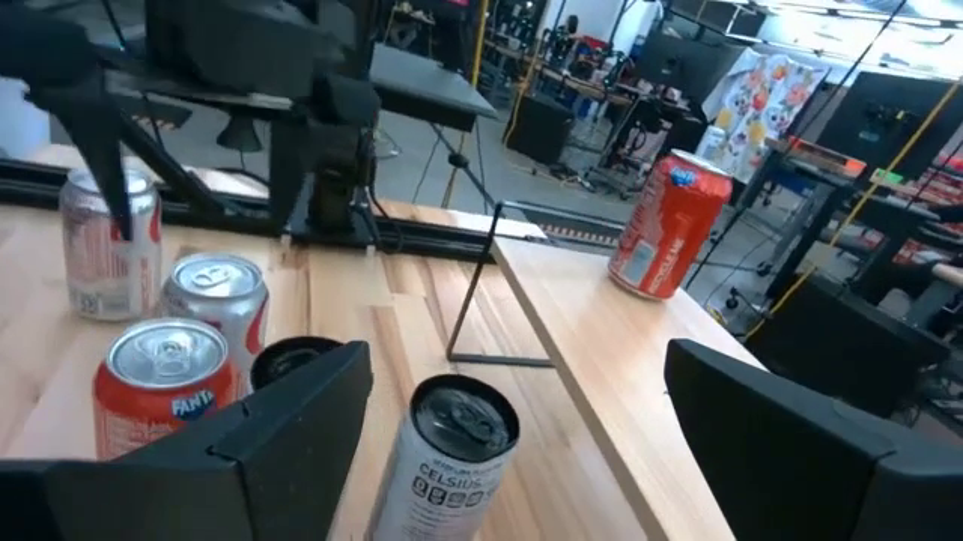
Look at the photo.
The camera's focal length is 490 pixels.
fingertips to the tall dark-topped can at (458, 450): 2.0 cm left, 9.2 cm down, 7.7 cm forward
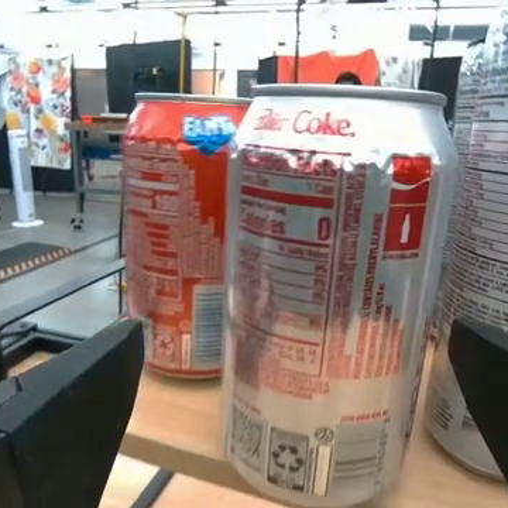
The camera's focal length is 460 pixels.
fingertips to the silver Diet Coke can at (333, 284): 0.8 cm right, 0.8 cm up, 1.1 cm forward
